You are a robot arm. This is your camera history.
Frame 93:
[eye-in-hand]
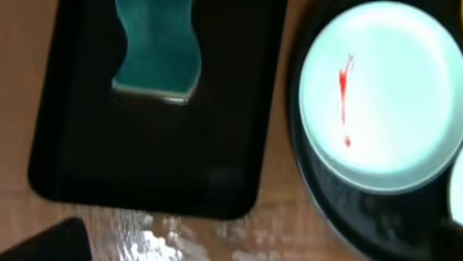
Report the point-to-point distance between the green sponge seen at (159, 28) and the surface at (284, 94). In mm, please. My estimate is 133 mm.
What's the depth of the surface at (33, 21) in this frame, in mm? Looks like 330 mm.
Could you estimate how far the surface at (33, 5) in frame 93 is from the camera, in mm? It's 329 mm away.
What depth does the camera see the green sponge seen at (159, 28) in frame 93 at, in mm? About 311 mm from the camera.
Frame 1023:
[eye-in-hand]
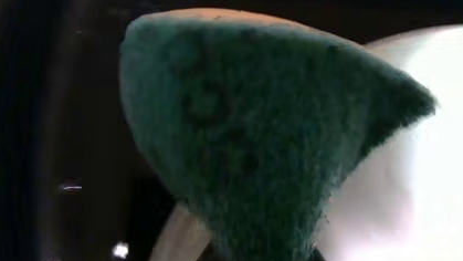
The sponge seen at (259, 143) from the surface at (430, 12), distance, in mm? Best guess: 79 mm.
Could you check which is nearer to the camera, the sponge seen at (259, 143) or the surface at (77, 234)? the sponge seen at (259, 143)
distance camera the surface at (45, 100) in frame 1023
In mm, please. Approximately 103 mm.
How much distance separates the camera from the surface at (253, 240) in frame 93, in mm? It's roughly 358 mm from the lens.
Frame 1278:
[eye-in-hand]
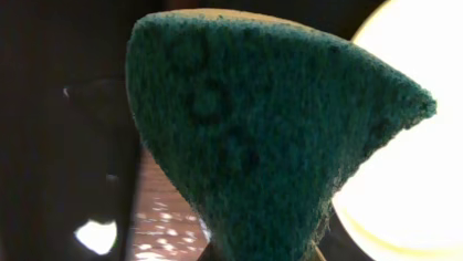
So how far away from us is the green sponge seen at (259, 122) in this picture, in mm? Maybe 66 mm.
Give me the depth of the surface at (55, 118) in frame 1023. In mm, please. The surface at (55, 118) in frame 1023 sits about 104 mm away.
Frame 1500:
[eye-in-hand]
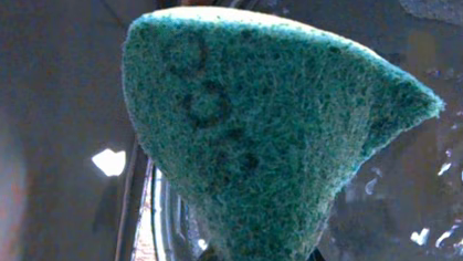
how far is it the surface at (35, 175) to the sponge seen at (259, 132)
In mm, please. About 144 mm.
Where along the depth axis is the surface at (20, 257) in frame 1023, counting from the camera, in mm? 107 mm.
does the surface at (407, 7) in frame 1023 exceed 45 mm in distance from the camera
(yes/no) yes
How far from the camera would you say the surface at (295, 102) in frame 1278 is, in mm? It's about 66 mm away.
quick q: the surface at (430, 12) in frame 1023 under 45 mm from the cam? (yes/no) no
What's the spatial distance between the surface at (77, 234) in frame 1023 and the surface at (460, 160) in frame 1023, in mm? I'd say 114 mm.
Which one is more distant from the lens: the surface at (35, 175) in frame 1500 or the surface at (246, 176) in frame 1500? I think the surface at (35, 175) in frame 1500.
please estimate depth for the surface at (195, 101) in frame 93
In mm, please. Around 344 mm.
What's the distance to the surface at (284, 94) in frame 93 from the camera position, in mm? 353 mm from the camera.
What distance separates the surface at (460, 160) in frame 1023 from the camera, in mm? Its depth is about 102 mm.
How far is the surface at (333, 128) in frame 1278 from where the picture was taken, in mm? Estimated at 68 mm.
